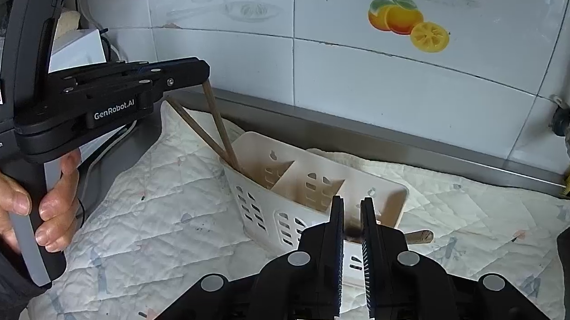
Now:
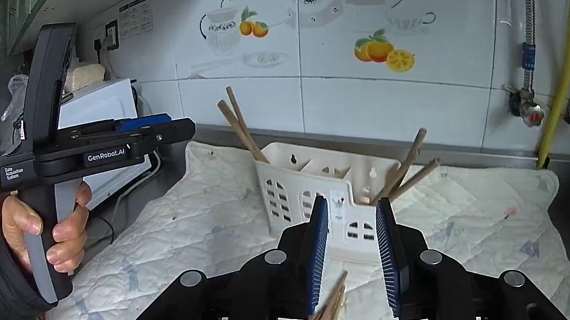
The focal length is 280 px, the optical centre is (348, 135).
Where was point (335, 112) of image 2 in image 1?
[334, 87]
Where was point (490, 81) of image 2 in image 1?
[539, 87]
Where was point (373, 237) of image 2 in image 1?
[361, 268]
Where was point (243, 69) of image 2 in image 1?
[224, 21]
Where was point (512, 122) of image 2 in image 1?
[550, 139]
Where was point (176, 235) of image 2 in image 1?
[143, 222]
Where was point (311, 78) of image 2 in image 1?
[306, 42]
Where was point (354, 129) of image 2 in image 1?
[356, 111]
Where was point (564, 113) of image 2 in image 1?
out of view
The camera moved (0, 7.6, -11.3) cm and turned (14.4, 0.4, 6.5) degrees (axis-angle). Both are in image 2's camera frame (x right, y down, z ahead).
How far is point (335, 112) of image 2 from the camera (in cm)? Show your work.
Match in image 1: (334, 87)
Lens distortion: small
With the camera's turn undone = (334, 87) rotated by (-14.4, -0.4, -6.5) degrees = (331, 160)
Shift in y = 160 - 112 = 48 px
Pixels from centre = 160 - 135 = 25 px
Depth = (focal length * move down - pixels from centre * move ahead) / shift = (280 * 7.6 - 25 * (-11.3)) / 48 = (2128 - (-282.5)) / 48 = 2410.5 / 48 = 50.2 cm
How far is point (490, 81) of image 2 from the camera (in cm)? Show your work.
Match in image 1: (539, 87)
Lens distortion: too large to triangulate
Depth ~ 41.5 cm
